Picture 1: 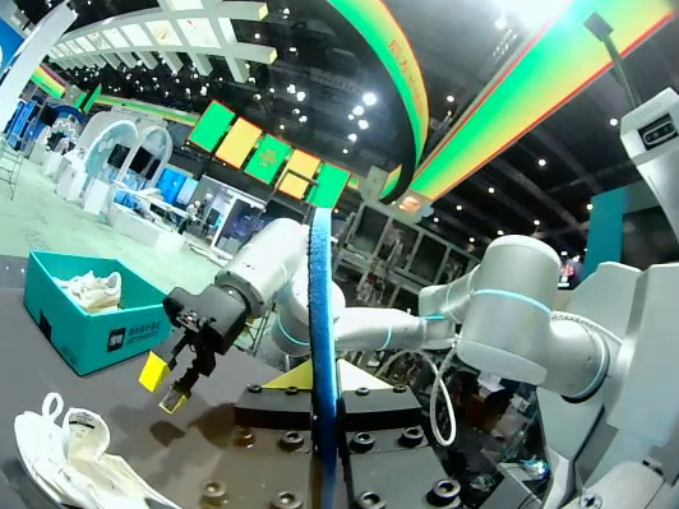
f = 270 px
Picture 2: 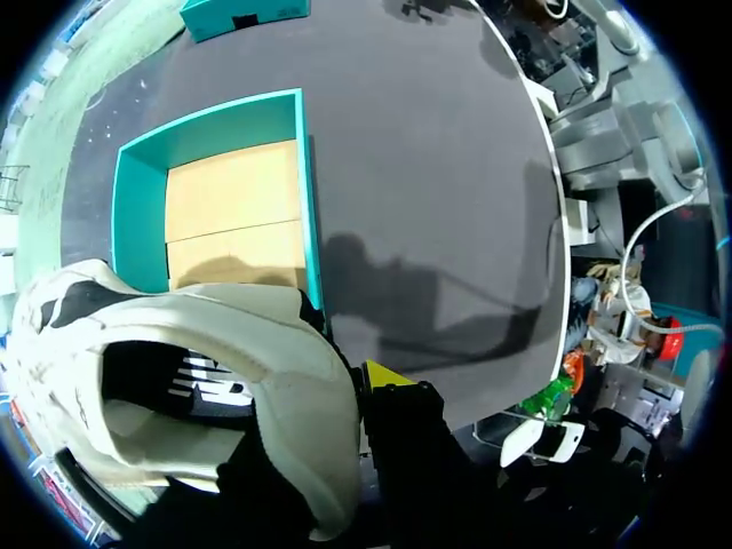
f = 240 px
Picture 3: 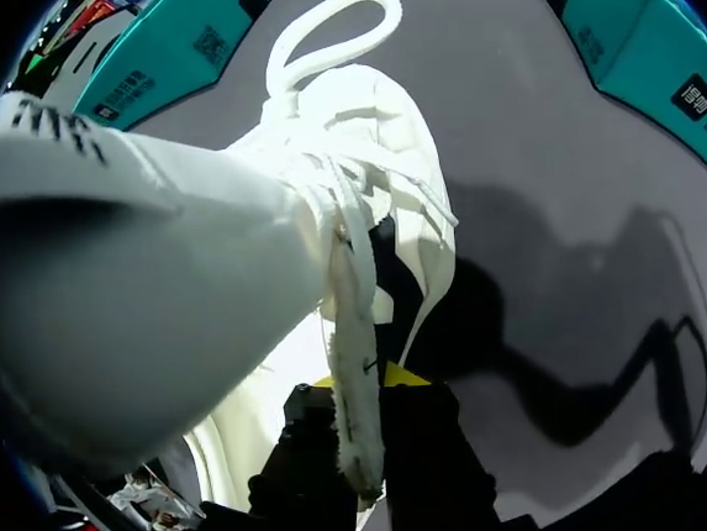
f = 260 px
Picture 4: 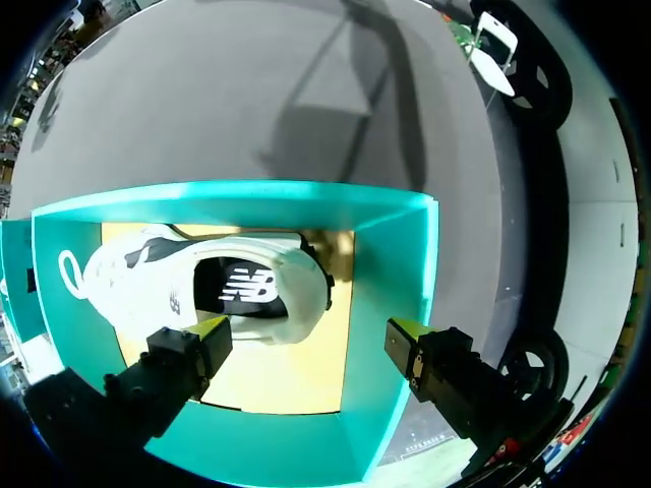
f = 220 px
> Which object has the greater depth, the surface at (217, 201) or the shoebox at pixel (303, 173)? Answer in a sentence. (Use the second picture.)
Comparing the surface at (217, 201) with the shoebox at pixel (303, 173), the object at greater depth is the surface at (217, 201).
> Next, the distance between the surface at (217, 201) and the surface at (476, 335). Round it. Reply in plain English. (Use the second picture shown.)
Straight-line distance, the surface at (217, 201) to the surface at (476, 335): 2 feet.
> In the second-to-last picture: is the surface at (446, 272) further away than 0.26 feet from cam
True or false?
true
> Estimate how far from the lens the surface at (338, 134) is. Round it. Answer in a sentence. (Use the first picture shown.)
The camera is separated from the surface at (338, 134) by 22 feet.
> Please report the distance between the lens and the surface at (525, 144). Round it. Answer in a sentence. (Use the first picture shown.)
The surface at (525, 144) has a depth from the camera of 14 feet.
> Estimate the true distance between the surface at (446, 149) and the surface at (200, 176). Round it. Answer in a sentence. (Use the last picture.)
The segment joining the surface at (446, 149) and the surface at (200, 176) has a length of 1 foot.
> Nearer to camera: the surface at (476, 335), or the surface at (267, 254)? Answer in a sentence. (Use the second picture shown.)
Of the surface at (476, 335) and the surface at (267, 254), the camera is closer to the surface at (267, 254).
